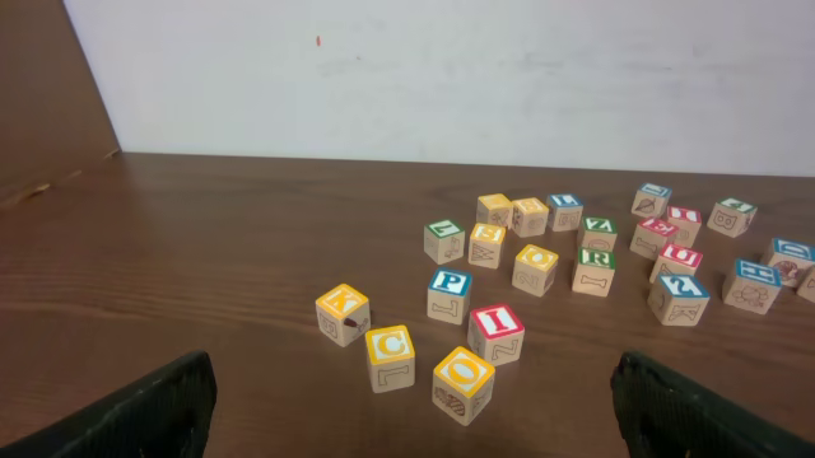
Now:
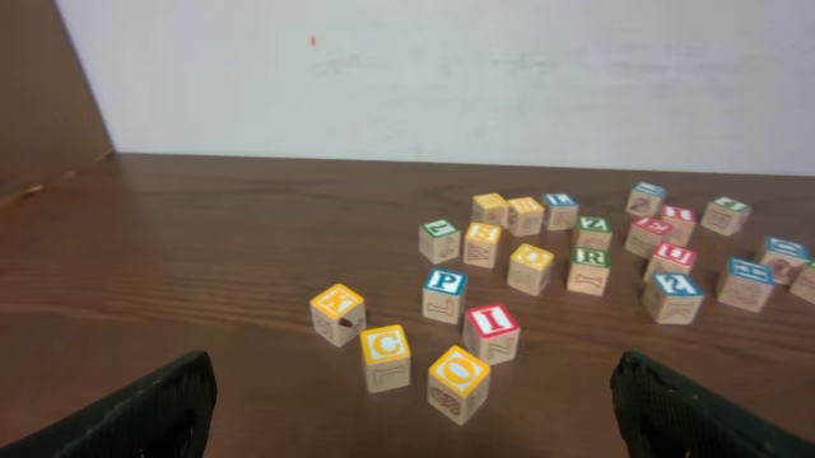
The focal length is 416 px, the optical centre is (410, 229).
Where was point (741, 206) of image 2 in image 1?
[748, 208]
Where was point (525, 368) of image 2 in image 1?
[529, 369]
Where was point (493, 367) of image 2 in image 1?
[497, 368]
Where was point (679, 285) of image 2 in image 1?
[685, 287]
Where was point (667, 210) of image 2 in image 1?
[673, 211]
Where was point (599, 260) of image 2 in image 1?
[604, 261]
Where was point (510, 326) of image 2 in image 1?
[514, 327]
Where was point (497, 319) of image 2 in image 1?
[501, 320]
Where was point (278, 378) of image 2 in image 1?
[282, 378]
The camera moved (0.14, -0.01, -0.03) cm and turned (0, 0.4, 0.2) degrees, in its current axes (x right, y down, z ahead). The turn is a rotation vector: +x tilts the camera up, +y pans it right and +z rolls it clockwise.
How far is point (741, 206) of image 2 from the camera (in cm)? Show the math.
In image 1: (748, 208)
Lens distortion: small
With the camera's turn undone = (748, 208) rotated by (0, -0.4, -0.2) degrees = (743, 207)
Shift in x = 743 - 741 = 2 px, too small to triangulate
Depth by eye ~ 43.7 cm
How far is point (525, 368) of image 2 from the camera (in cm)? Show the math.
In image 1: (529, 369)
Lens distortion: small
With the camera's turn undone = (529, 369) rotated by (0, -0.4, -0.2) degrees = (526, 368)
Shift in x = 526 - 525 = 1 px, too small to triangulate
Depth by eye ~ 29.7 cm
